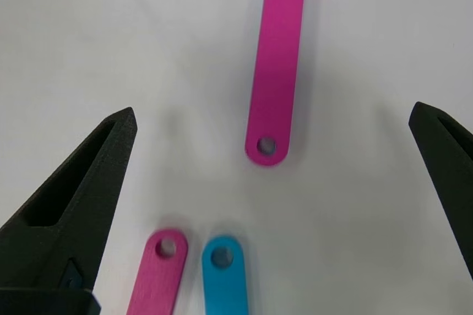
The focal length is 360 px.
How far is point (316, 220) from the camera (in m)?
0.17
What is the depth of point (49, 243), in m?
0.07
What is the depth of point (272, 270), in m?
0.16
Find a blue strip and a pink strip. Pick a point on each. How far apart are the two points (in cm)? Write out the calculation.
Blue strip: at (224, 279), depth ≈ 15.3 cm
Pink strip: at (280, 24), depth ≈ 17.6 cm
Difference across the image ≈ 11.9 cm
Depth difference = 17.6 − 15.3 = 2.3 cm
Straight-line distance = √(difference across the image² + depth difference²) = √(11.9² + 2.3²) = 12.1 cm
